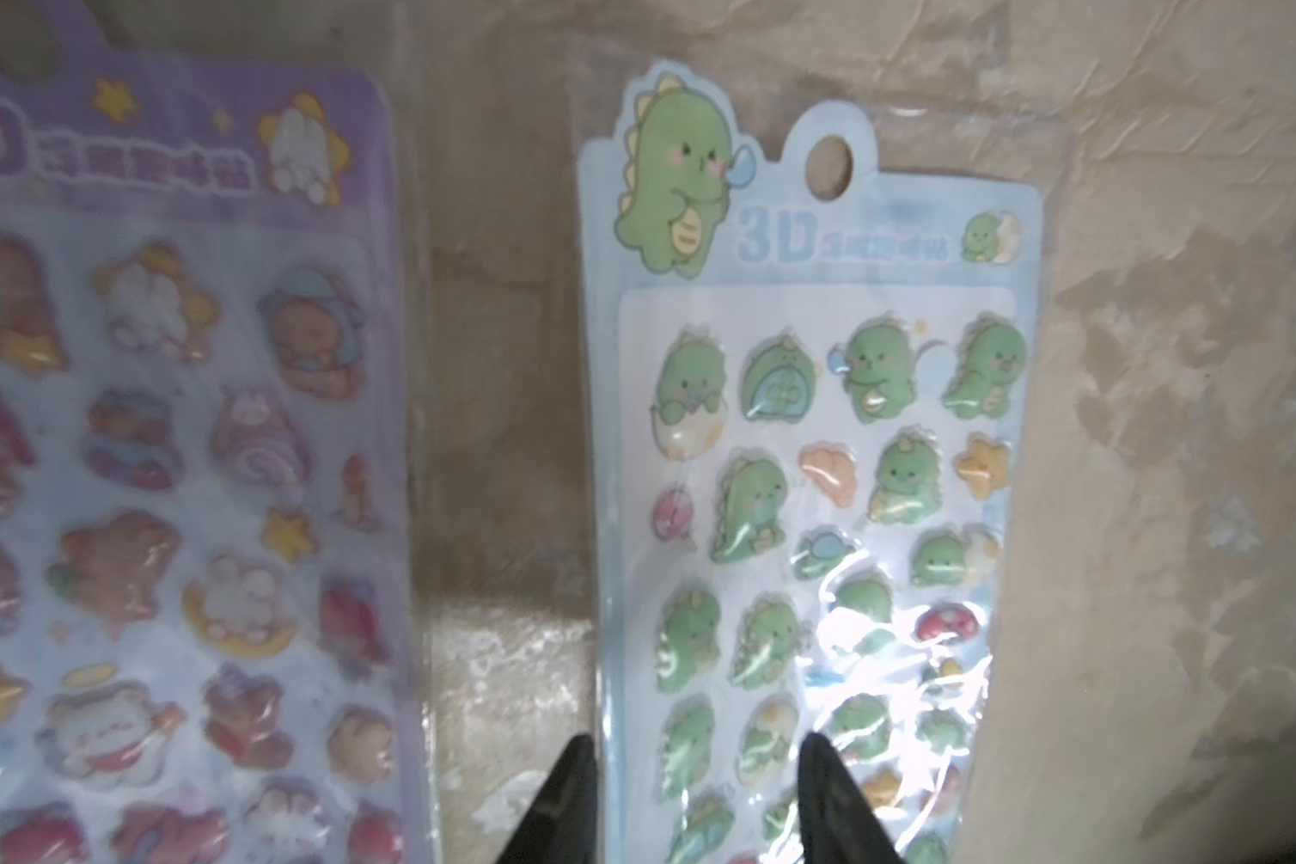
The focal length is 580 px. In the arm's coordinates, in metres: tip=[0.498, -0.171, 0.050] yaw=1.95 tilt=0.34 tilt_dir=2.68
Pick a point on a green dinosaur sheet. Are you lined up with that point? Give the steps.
Green dinosaur sheet: at (825, 504)
Where the gripper would land: (671, 662)
Offset right in the image: about 0.031 m
Offset up in the image: about 0.030 m
Image right, in the arm's axes = (cos(yaw), sin(yaw)) = (cos(1.95), sin(1.95)) = (-0.370, 0.929)
Image up, in the arm's axes = (-sin(yaw), cos(yaw)) = (-0.929, -0.370)
Move = offset right * image right + offset up * image up = 0.031 * (-0.370, 0.929) + 0.030 * (-0.929, -0.370) = (-0.039, 0.018) m
Target = tip + move = (0.498, -0.171) + (-0.039, 0.018) = (0.459, -0.153) m
Length of the move = sqrt((-0.039)^2 + 0.018^2) = 0.043 m
Lined up (within 0.02 m)? 0.043 >= 0.02, so no
